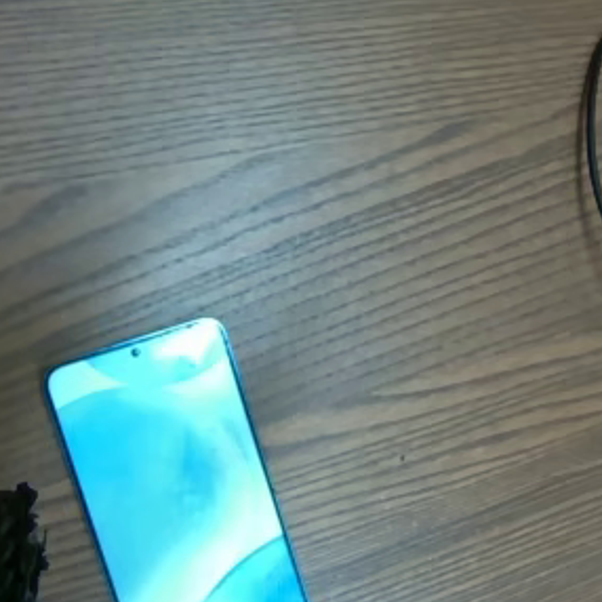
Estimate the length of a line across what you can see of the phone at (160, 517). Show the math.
Actual size ~ 7.3 cm
Opposite edges: (95, 538), (270, 484)
Size in the image = sqrt((270 - 95)**2 + (538 - 484)**2) = 183 px
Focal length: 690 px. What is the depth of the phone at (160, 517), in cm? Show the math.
Depth = focal length * actual size / size in the image = 690 * 7.3 / 183 = 27.5 cm
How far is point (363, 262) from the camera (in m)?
0.325
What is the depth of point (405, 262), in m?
0.332
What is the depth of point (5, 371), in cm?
27.3
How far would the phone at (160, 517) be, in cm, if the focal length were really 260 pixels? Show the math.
Depth = focal length * actual size / size in the image = 260 * 7.3 / 183 = 10.4 cm
